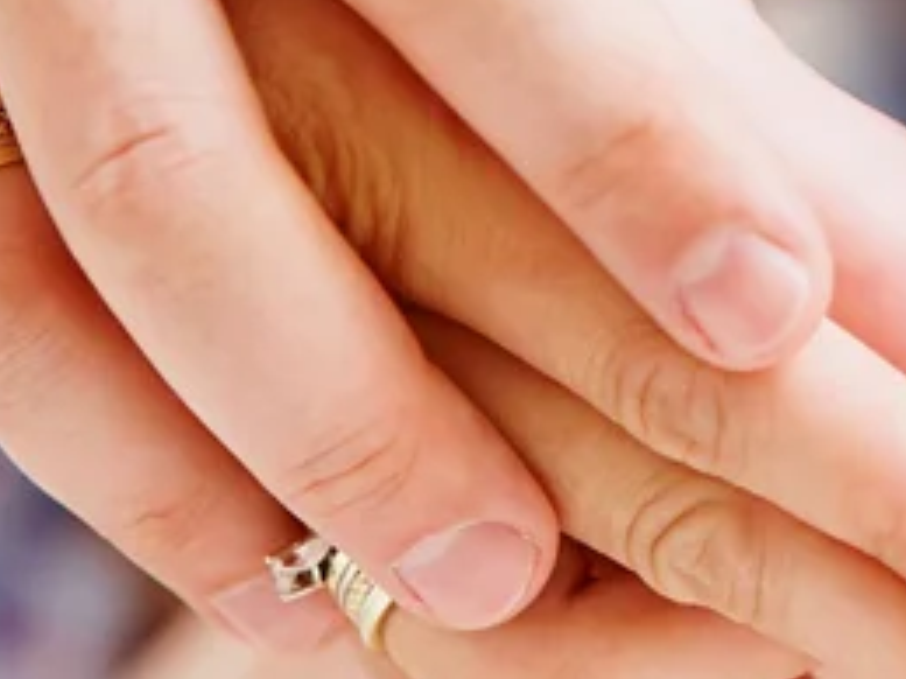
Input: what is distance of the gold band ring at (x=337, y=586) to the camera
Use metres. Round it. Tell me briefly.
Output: Around 0.37 m.
